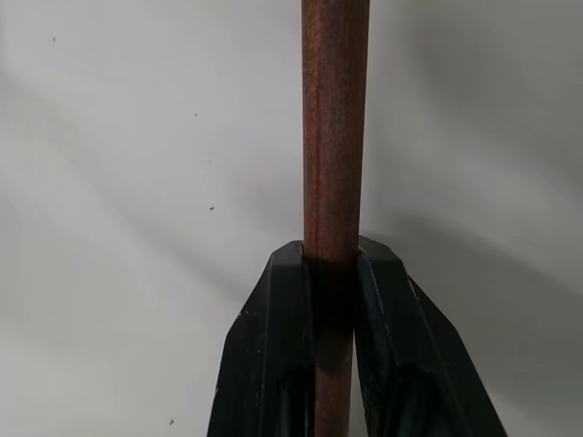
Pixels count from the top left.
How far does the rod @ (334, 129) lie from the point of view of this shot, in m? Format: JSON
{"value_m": 0.072}
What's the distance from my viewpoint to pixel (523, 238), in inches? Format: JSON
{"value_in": 4.0}
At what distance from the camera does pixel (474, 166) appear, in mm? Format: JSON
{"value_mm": 99}
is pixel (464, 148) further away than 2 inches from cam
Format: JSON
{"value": true}
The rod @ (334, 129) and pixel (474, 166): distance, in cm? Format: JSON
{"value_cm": 4.9}
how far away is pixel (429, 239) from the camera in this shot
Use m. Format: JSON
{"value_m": 0.106}
